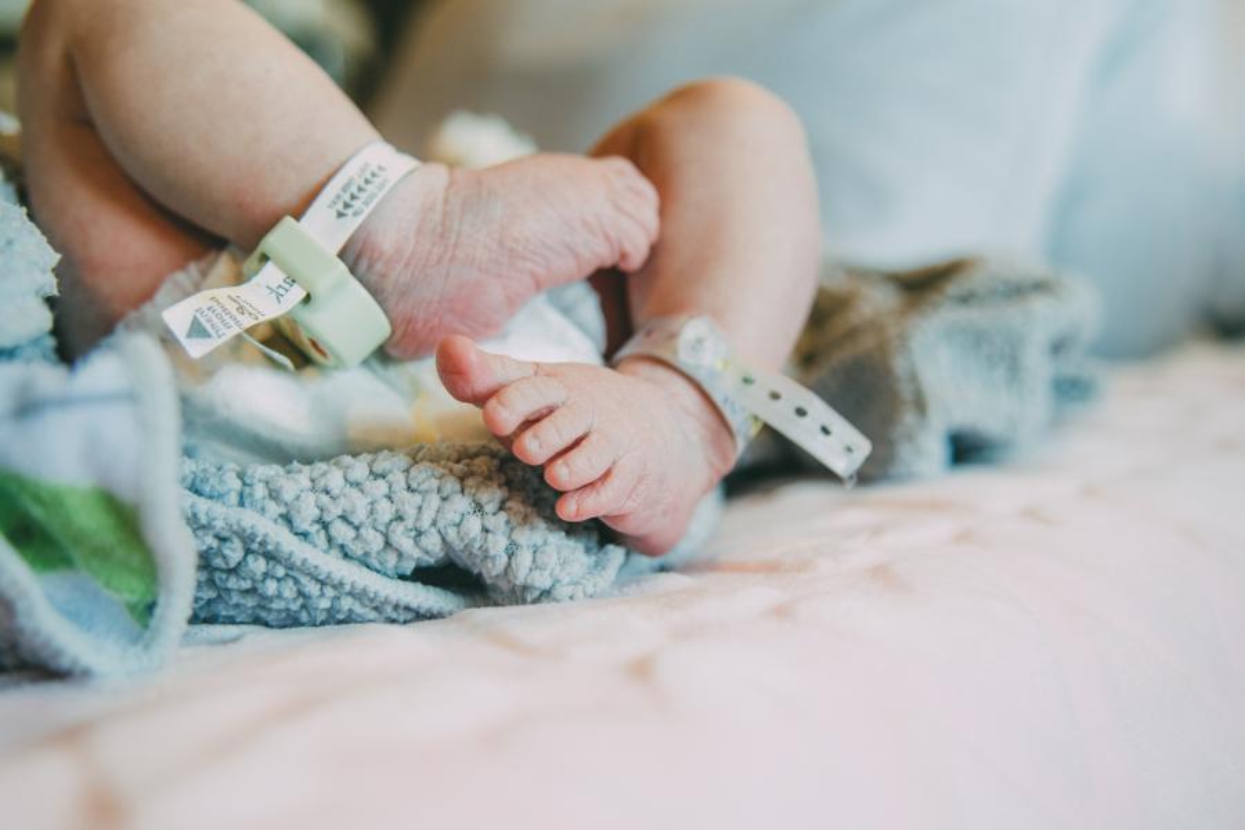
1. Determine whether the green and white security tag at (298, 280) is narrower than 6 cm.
Yep
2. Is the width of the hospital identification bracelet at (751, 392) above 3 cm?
Nope
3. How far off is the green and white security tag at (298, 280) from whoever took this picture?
29.0 cm
